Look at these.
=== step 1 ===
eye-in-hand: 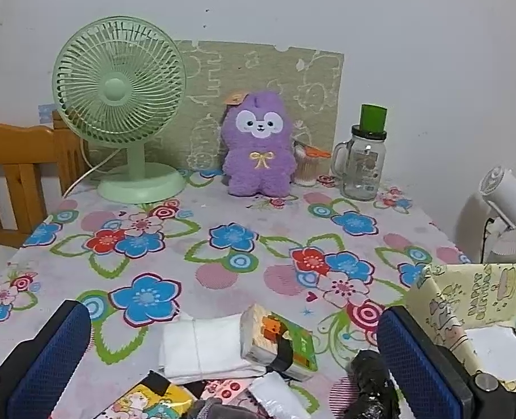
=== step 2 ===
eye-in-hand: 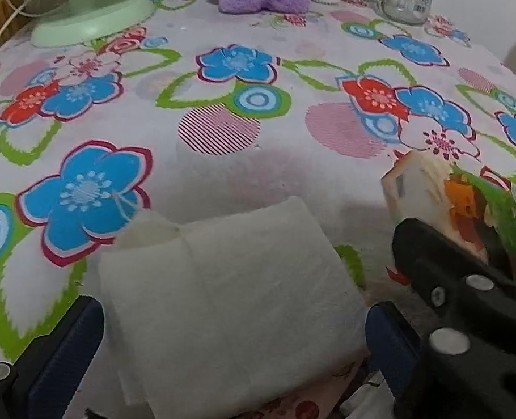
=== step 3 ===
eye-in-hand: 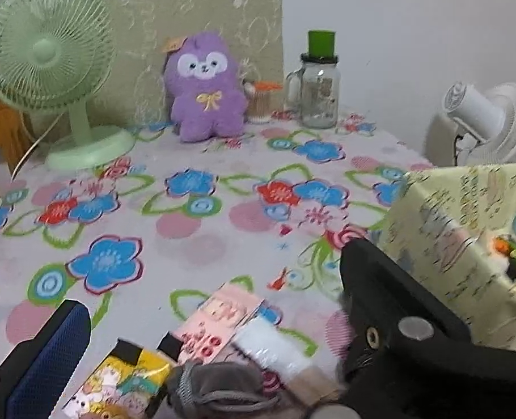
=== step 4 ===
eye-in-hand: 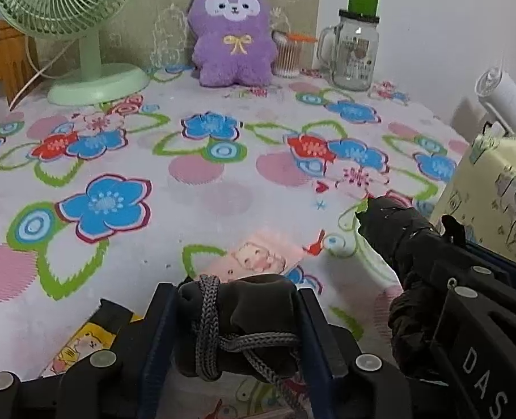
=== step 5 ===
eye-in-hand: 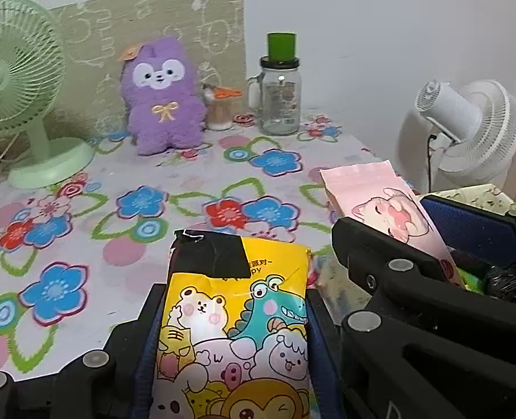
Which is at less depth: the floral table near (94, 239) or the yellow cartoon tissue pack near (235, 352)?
the yellow cartoon tissue pack

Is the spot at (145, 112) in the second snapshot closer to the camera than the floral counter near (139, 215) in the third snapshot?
yes

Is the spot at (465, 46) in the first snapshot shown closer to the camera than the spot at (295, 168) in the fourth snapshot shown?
no

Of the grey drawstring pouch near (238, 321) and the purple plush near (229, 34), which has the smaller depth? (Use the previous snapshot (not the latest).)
the grey drawstring pouch

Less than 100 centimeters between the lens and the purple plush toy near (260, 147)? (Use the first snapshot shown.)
yes

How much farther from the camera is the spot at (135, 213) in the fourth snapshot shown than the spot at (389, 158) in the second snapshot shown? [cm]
6.0 centimeters

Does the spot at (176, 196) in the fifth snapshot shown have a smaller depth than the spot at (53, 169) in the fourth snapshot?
no

